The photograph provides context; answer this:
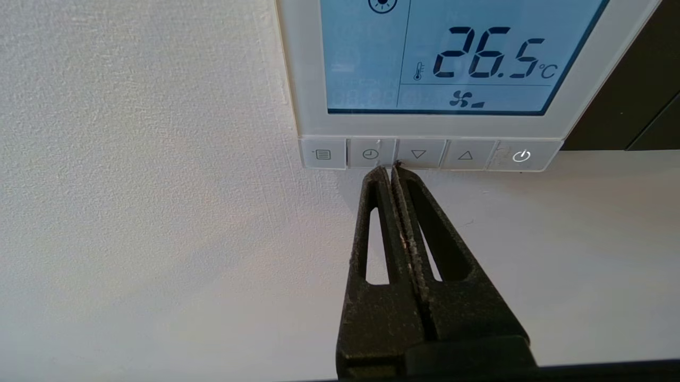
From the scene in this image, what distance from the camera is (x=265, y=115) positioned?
0.421 feet

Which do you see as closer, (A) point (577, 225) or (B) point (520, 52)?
(B) point (520, 52)

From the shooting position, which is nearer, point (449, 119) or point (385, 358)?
point (385, 358)

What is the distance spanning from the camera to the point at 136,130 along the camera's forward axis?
0.439ft

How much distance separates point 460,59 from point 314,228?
122 millimetres

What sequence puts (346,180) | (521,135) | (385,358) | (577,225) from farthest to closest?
1. (577,225)
2. (346,180)
3. (521,135)
4. (385,358)

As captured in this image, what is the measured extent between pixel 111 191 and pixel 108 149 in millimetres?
31

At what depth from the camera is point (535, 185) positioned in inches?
6.38

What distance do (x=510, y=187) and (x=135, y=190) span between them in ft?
0.589

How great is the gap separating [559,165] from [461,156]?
6.7 centimetres

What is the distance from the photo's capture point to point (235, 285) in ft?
0.798

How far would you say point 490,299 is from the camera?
75 mm

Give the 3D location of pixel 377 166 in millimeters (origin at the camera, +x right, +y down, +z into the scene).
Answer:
(13, -10, 120)

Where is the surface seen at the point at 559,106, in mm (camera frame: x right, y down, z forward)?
(65, -26, 100)

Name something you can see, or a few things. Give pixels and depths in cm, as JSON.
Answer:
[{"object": "clock button", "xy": [370, 154], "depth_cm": 11.6}, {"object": "down-arrow button", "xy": [418, 154], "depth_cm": 11.4}]

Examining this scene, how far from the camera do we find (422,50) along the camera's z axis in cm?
8.9

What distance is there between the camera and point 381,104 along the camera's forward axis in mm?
103

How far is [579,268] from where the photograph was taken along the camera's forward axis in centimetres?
22.7
